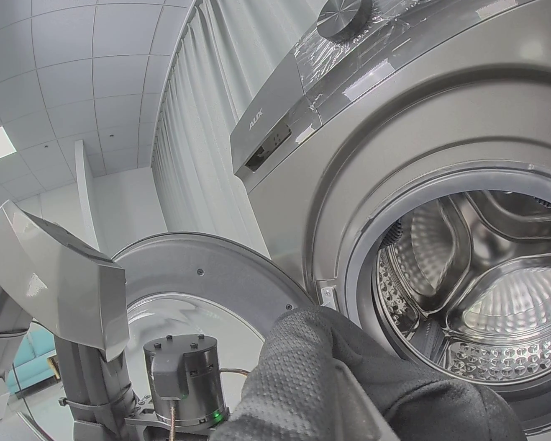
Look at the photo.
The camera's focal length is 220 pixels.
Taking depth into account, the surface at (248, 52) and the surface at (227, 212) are 1.09 metres apart.
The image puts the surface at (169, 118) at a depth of 2.70 metres.
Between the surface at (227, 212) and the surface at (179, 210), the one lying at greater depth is the surface at (179, 210).
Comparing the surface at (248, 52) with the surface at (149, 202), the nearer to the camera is the surface at (248, 52).
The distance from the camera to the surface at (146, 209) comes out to 3.91 metres.
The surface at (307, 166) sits 0.26 metres from the camera.
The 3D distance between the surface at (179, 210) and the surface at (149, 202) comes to 1.48 metres.
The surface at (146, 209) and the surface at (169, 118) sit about 1.93 metres from each other.
